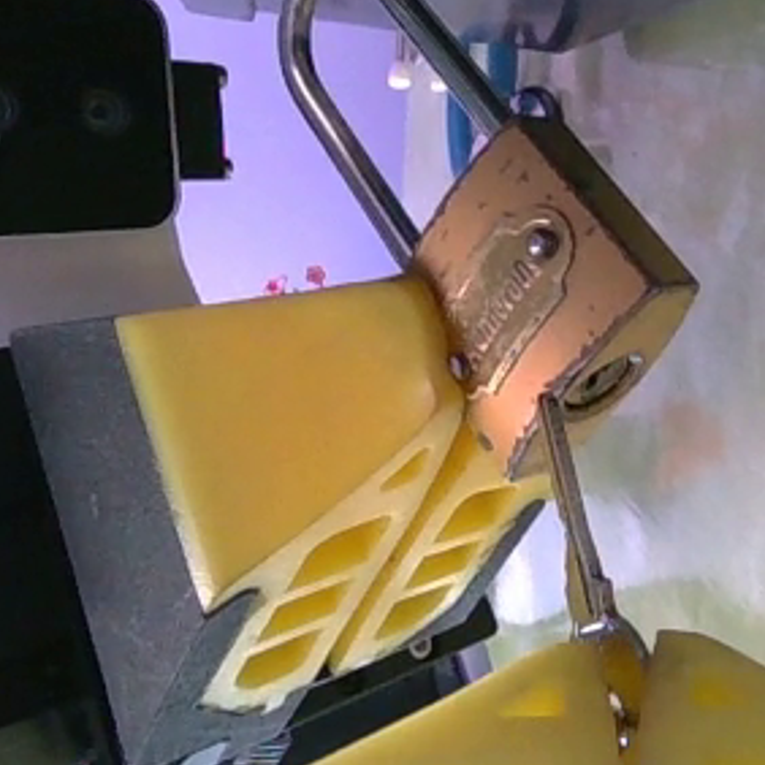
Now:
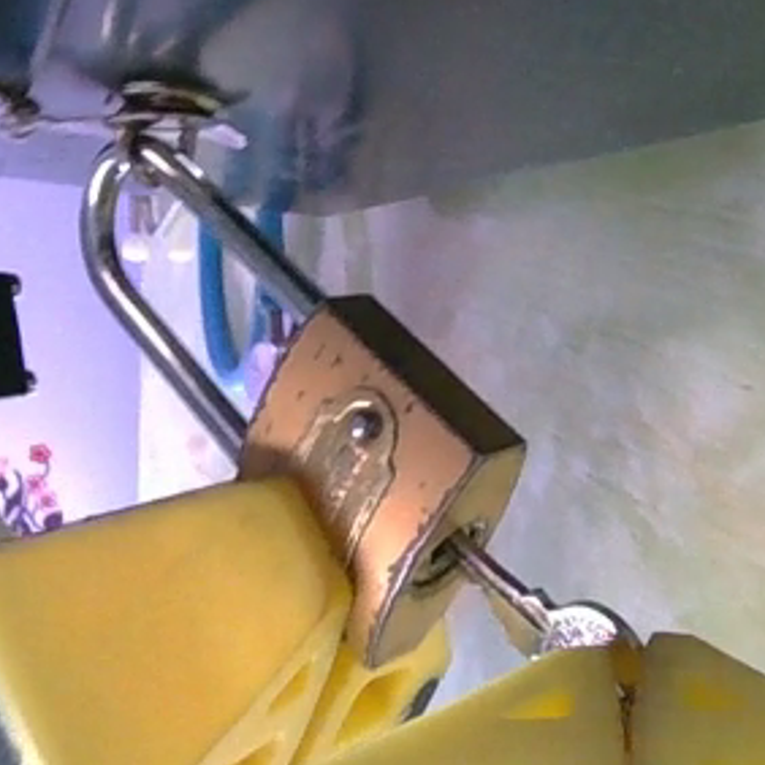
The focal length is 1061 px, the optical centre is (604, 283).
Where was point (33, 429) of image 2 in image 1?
[312, 254]
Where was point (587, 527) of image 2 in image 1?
out of view
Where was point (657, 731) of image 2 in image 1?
on the gripper
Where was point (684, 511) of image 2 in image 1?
out of view
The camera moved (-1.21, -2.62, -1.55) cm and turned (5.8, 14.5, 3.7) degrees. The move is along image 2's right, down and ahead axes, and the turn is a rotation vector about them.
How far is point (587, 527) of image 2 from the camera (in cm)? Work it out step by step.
Match in image 1: out of view, so can't triangulate
Depth by eye ≈ 18.1 cm
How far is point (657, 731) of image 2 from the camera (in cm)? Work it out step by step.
Match in image 1: it moves with the camera, so can't triangulate
Depth by eye ≈ 7.4 cm
